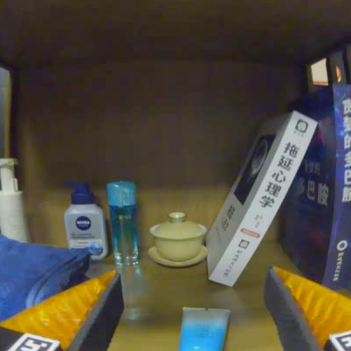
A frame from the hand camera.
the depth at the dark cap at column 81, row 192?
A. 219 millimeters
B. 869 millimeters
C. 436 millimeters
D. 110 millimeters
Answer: C
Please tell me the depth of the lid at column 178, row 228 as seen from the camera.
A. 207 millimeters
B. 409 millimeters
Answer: B
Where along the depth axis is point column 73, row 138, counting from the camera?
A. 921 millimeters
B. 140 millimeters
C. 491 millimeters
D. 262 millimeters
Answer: C
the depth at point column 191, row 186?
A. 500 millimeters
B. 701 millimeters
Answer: A
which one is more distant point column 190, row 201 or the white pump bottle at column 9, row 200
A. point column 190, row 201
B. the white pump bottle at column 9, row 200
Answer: A
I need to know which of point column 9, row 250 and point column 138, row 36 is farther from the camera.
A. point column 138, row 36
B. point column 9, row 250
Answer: A
